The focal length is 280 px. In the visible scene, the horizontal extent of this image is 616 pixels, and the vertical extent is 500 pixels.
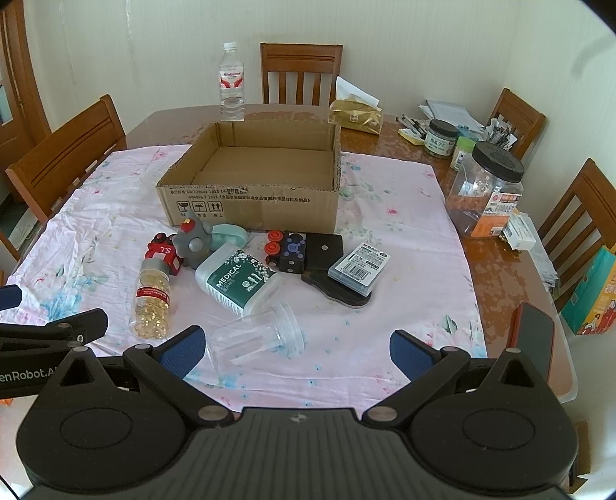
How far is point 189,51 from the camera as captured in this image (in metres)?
1.088

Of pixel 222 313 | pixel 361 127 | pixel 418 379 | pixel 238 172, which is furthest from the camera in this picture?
pixel 361 127

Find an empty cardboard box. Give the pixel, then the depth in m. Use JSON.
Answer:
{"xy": [250, 210], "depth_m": 0.373}

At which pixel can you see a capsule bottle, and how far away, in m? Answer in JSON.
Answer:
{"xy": [152, 300], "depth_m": 0.284}

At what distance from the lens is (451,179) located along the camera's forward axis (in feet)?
1.742

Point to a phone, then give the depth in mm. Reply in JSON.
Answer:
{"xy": [533, 339], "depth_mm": 280}

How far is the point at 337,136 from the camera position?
0.458 metres

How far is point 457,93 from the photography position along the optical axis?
1.156 meters

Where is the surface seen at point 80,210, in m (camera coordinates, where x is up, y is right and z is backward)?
(0.105, -0.425, -0.434)

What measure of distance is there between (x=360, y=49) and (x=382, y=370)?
141.3cm

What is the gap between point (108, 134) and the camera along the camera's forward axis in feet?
2.056

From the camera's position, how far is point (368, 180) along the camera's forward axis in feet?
1.628

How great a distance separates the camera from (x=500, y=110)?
1067mm

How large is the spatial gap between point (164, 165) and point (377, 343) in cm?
51.9

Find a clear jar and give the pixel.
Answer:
(256, 337)

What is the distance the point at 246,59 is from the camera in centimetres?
114.5

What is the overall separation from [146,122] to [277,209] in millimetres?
662

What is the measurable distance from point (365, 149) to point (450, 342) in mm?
450

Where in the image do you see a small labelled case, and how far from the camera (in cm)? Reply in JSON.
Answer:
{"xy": [358, 265], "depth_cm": 34.2}

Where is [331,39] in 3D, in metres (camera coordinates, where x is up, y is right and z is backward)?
(1.068, 0.160, -1.048)

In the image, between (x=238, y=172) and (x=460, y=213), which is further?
(x=238, y=172)

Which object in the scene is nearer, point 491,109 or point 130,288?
point 130,288
